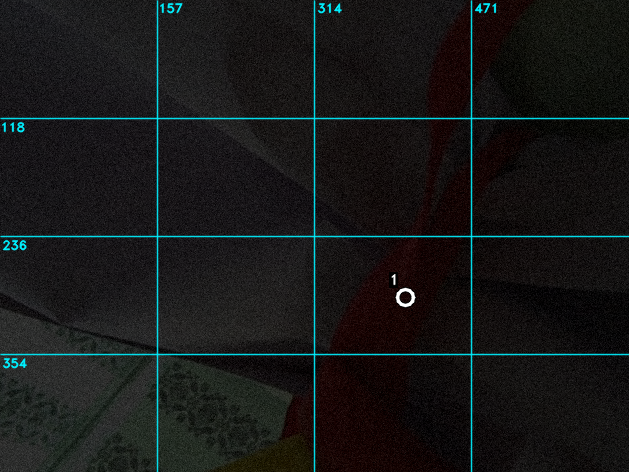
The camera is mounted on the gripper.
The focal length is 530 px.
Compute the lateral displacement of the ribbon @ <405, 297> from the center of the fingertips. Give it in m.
0.012 meters right.
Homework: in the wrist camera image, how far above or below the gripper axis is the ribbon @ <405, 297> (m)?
0.035 meters up.
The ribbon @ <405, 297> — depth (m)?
0.076 meters.
